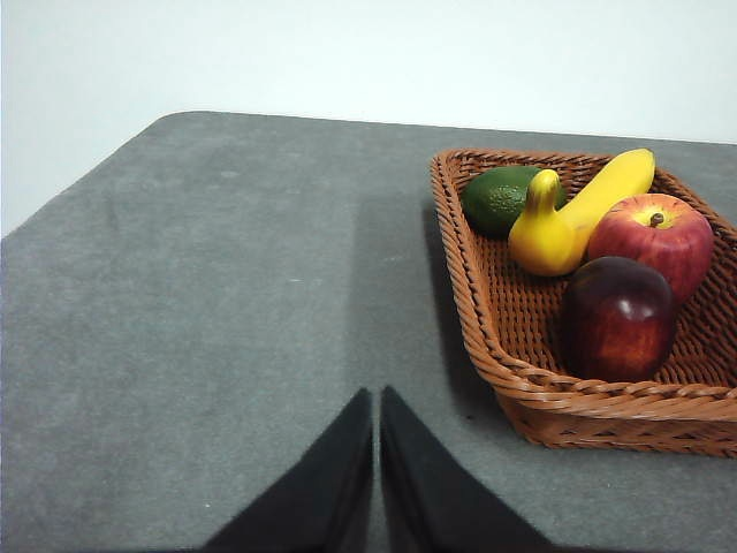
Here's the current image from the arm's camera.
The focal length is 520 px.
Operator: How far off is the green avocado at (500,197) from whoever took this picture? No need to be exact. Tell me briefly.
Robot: It's 16 in away.
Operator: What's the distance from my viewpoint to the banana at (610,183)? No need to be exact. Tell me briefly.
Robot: The banana at (610,183) sits about 15 in away.
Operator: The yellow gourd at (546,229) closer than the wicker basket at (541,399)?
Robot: No.
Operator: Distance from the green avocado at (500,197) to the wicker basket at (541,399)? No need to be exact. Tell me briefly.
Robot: It's about 8 in.
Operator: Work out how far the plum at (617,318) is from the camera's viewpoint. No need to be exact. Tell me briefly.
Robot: Depth: 10 in.
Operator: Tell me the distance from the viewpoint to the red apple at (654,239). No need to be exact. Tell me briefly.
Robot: Depth: 12 in.
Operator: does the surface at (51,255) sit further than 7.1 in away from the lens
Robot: Yes.
